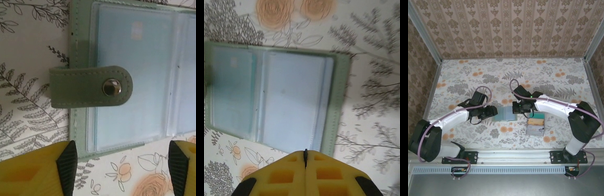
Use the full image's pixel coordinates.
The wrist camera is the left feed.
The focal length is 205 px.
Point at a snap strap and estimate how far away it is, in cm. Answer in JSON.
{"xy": [91, 86], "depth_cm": 10.8}
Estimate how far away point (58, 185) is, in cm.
7.1
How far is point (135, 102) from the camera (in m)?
0.14
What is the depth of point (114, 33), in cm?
12.4
